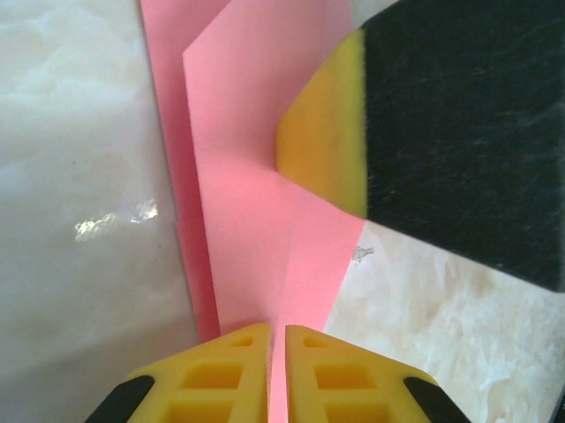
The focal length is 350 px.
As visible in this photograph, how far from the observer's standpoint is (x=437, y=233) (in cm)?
4.8

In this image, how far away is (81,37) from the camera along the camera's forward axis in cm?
8.6

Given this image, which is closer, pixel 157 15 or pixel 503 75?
pixel 503 75

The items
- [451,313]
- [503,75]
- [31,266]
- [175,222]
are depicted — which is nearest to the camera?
[503,75]

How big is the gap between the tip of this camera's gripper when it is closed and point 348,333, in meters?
0.055

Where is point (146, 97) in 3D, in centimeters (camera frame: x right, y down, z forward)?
(-3.6, -3.2, 9.5)

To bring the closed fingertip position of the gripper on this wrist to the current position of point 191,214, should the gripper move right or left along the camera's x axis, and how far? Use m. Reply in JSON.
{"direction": "left", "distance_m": 0.026}

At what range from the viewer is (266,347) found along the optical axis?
0.077 m

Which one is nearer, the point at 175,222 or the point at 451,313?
the point at 175,222

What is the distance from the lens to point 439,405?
5.5 cm

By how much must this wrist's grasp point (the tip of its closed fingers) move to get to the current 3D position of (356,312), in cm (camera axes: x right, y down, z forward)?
(3.2, 0.6, 4.9)

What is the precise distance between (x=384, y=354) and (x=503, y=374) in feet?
0.445

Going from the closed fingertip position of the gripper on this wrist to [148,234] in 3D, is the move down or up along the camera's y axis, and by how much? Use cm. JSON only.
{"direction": "up", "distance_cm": 2.9}

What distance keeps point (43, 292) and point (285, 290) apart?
59mm

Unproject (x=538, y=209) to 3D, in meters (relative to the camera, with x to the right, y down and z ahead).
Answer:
(0.032, -0.001, 0.042)

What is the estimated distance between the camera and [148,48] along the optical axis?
3.78 inches

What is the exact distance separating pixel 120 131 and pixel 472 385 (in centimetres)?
22.7

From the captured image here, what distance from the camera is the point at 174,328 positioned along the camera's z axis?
0.097m

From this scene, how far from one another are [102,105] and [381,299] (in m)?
0.130

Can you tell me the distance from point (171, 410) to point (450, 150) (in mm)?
60

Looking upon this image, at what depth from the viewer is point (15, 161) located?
7.7cm

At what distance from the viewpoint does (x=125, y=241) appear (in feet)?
0.295

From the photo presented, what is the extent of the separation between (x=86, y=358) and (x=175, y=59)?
8.3 cm

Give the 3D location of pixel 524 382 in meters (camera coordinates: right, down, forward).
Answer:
(0.181, 0.123, 0.251)

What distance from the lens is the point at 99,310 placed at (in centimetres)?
8.5

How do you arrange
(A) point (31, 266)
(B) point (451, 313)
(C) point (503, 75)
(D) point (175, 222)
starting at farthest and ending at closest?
1. (B) point (451, 313)
2. (D) point (175, 222)
3. (A) point (31, 266)
4. (C) point (503, 75)
